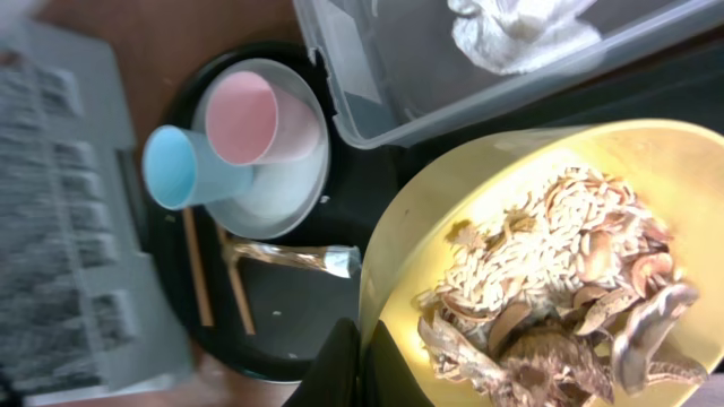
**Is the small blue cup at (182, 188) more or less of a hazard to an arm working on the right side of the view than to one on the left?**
Less

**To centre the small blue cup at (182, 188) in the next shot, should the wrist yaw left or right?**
Left

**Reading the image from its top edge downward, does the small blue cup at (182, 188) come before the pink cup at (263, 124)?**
No

